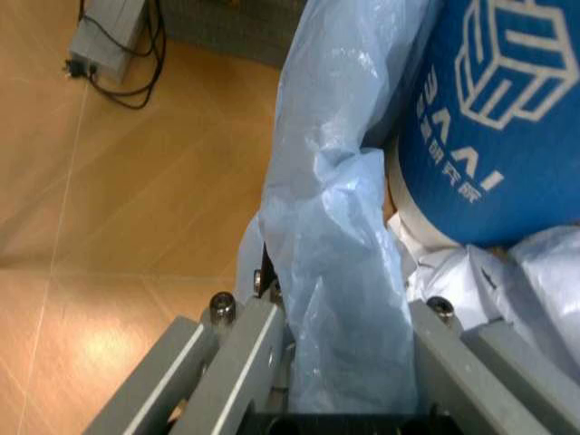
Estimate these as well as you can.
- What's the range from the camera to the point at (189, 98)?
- about 0.939 m
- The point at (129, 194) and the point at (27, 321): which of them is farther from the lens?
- the point at (129, 194)
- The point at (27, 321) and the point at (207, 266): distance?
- about 0.408 m
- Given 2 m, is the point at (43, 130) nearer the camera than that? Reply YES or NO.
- YES
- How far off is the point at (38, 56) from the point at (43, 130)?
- about 0.181 m
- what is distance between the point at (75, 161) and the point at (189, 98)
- about 0.347 m
